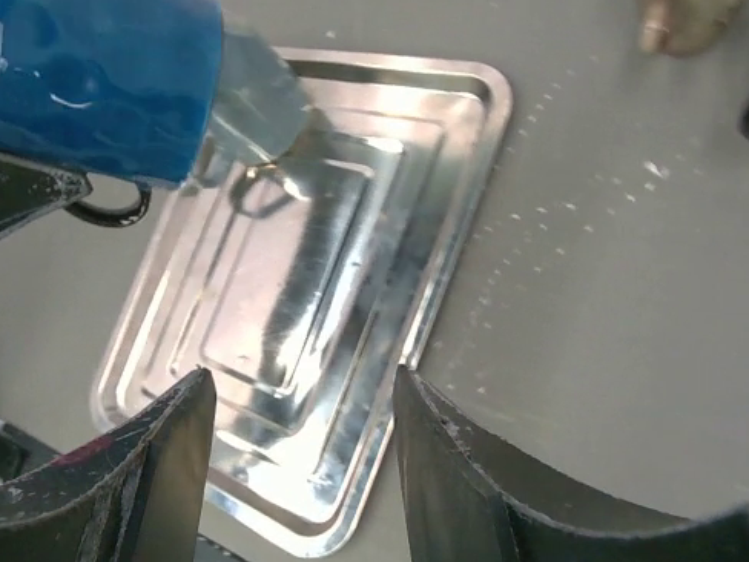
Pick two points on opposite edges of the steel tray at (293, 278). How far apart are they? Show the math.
Actual size ≈ 35.1 cm
Edges: (207, 499), (381, 56)
Apparent size = sqrt((381 - 207)^2 + (499 - 56)^2) = 476 px
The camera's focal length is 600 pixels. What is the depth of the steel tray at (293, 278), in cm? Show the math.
Distance = focal length * actual size / apparent size = 600 * 35.1 / 476 = 44.2 cm
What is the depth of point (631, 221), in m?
0.348
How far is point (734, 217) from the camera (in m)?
0.324
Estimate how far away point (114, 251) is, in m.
0.545
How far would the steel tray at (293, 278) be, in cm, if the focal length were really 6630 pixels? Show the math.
Distance = focal length * actual size / apparent size = 6630 * 35.1 / 476 = 488.9 cm
